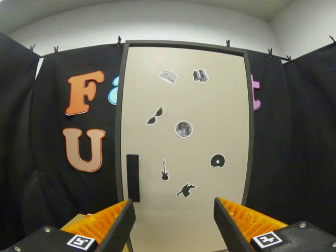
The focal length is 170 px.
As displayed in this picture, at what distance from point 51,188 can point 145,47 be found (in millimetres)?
1203

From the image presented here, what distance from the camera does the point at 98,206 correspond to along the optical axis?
3.115 feet

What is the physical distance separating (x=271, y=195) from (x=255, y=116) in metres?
0.663

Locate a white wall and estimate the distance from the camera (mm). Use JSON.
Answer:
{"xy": [148, 18], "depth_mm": 1161}

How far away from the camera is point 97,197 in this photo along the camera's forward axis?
3.132ft

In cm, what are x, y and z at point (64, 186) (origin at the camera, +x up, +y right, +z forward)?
(-48.4, -73.9, 94.6)

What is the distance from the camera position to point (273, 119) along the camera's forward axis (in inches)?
41.77

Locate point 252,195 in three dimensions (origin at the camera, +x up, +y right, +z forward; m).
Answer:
(-0.565, 0.606, 0.994)

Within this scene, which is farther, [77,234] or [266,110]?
[266,110]

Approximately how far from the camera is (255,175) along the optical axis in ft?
3.299

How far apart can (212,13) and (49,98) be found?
64.51 inches

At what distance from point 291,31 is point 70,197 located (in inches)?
89.53

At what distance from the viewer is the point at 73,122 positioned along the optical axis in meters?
0.983

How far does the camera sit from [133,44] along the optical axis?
1.152ft

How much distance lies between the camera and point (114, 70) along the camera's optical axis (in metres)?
1.011

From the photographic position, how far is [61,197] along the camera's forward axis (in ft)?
3.050

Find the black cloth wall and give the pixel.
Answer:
[331,145]

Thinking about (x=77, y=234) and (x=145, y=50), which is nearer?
(x=77, y=234)

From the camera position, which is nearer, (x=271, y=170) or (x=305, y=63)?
(x=305, y=63)
